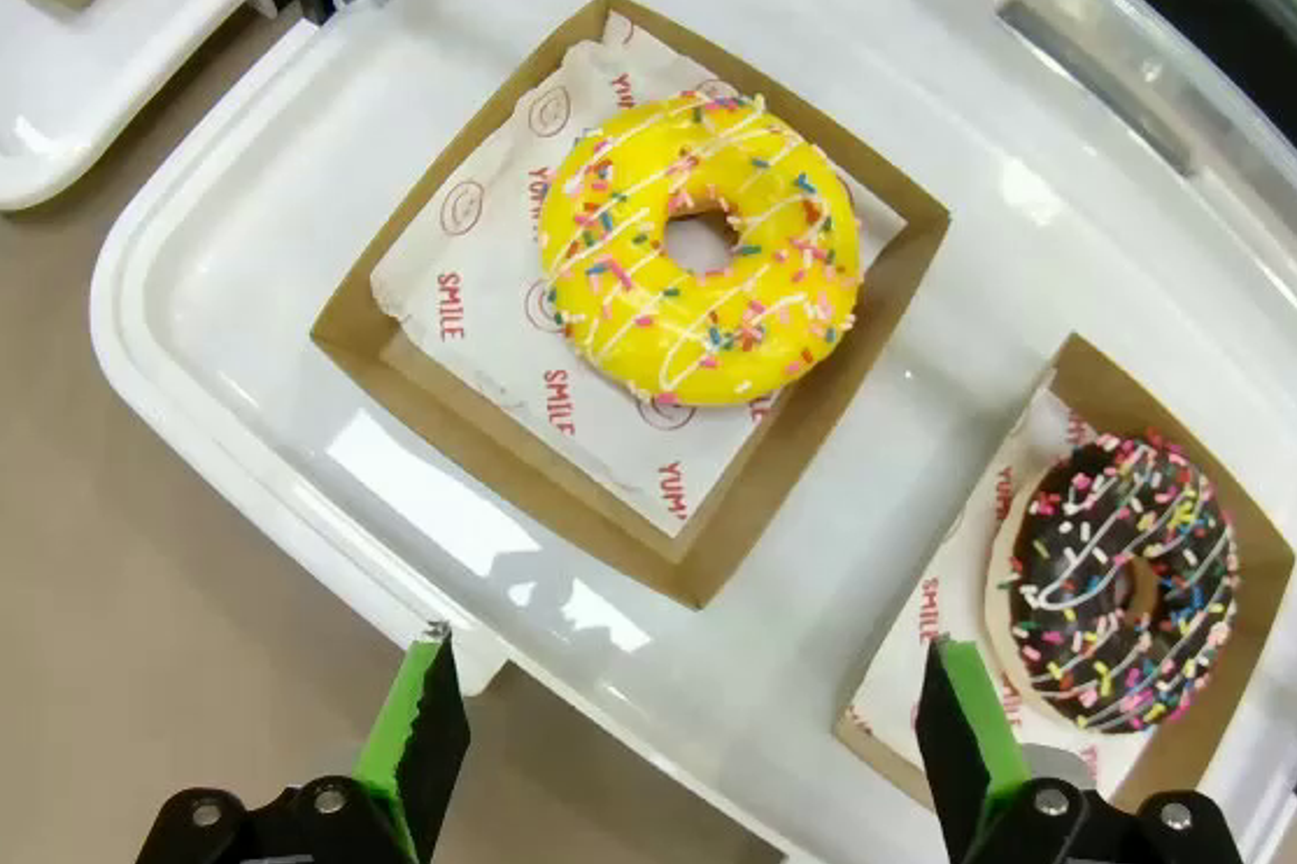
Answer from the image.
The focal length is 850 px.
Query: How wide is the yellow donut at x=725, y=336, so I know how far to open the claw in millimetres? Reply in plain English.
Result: It's about 90 mm across.
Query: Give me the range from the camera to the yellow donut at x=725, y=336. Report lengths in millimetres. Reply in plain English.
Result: Its depth is about 224 mm.
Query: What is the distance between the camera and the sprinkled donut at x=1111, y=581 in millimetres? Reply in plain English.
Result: It's 220 mm away.
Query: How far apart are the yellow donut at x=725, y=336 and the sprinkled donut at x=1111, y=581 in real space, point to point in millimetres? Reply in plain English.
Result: roughly 134 mm
